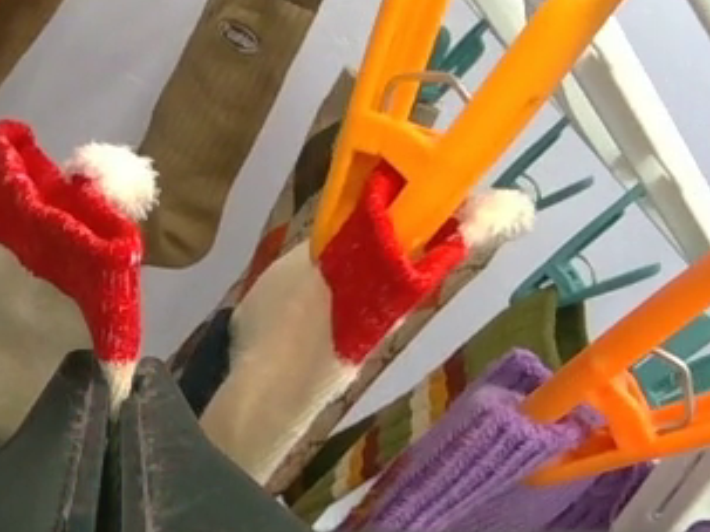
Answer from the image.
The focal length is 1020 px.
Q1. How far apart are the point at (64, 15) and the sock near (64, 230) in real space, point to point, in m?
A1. approx. 0.562 m

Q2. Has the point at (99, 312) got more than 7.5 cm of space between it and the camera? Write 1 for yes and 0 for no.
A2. 1

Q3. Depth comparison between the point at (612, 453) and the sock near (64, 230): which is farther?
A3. the point at (612, 453)

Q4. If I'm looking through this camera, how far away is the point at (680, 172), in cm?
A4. approx. 37.6 cm

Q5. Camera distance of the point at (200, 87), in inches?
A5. approx. 22.9 in

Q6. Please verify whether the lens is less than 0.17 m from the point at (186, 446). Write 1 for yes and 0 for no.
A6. 1

